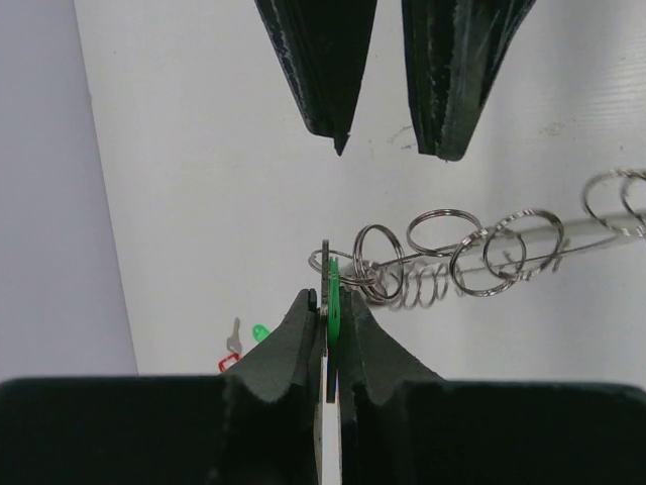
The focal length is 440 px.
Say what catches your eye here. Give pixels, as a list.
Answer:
- green tag (333, 284)

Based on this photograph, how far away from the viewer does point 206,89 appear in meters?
0.506

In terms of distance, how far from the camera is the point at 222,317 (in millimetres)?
569

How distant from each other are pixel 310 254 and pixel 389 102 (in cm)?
17.5

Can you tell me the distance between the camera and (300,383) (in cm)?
7.2

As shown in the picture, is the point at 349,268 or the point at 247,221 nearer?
the point at 349,268

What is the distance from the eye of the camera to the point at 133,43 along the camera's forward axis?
1.822 feet

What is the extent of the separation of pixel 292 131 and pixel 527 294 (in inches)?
10.78

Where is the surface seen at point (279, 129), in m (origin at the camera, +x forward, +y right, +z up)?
(0.463, -0.045, 0.118)

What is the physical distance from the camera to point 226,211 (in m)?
0.528

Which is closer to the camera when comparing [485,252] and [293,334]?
[293,334]

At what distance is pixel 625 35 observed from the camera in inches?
11.44

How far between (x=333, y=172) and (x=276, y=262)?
129 mm

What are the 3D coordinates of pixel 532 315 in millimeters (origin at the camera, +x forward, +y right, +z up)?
(360, 177, -62)

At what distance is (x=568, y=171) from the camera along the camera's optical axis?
325mm

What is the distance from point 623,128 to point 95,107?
0.630m

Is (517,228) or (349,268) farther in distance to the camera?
(349,268)

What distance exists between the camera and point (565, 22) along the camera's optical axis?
1.011ft
